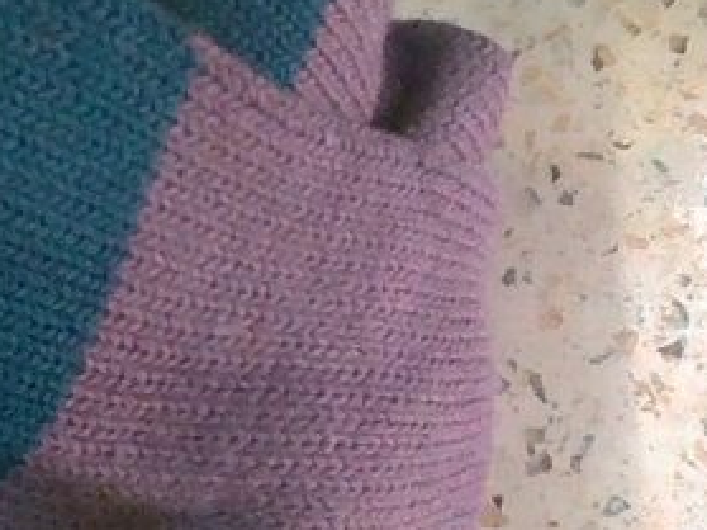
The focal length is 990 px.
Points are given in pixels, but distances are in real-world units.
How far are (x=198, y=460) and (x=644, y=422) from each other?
0.068m

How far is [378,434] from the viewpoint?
0.085 metres

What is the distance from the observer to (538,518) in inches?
4.97

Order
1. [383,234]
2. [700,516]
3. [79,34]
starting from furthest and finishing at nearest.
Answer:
[700,516] > [383,234] > [79,34]

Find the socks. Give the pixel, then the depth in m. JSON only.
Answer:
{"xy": [143, 247], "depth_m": 0.070}

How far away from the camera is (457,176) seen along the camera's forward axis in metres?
0.092

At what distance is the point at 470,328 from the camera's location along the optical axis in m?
0.095

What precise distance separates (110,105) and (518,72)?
0.073 m

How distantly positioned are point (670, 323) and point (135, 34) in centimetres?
8.4

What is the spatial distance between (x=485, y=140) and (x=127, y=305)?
42mm

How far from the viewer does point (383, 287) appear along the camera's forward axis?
0.085 m

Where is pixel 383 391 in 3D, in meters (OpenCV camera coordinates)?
(0.002, 0.011, 0.085)

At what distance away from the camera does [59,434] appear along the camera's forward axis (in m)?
0.071

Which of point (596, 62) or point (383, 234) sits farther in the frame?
point (596, 62)

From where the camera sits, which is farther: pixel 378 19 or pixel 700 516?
pixel 700 516

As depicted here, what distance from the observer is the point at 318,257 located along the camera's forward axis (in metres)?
0.080

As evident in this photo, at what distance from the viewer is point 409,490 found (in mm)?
89

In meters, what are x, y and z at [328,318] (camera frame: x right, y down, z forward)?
(-0.002, 0.004, 0.081)
